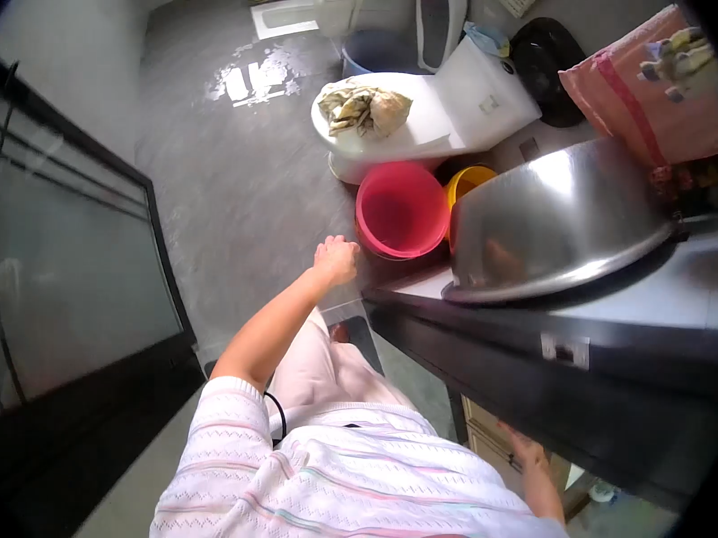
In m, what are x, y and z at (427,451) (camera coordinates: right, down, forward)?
(0.075, 0.195, 0.241)

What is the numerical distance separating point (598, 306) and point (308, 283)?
41.8cm

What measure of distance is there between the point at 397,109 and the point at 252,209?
73.7 cm

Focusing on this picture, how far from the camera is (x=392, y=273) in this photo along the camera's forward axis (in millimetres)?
1342

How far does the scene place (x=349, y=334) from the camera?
45.26 inches

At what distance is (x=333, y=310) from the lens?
3.829 feet

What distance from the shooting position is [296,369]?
541 millimetres

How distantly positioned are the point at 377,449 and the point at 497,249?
1.337 feet

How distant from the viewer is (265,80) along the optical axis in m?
1.950

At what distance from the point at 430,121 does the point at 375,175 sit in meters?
0.274

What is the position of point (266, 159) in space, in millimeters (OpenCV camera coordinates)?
(-408, -490, 1117)

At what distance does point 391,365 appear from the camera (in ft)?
4.219

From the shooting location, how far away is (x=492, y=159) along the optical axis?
0.988 metres

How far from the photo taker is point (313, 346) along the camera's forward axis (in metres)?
0.621

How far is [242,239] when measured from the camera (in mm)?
1105

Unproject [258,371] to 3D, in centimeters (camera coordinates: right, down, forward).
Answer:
(-11.8, 12.4, 29.8)
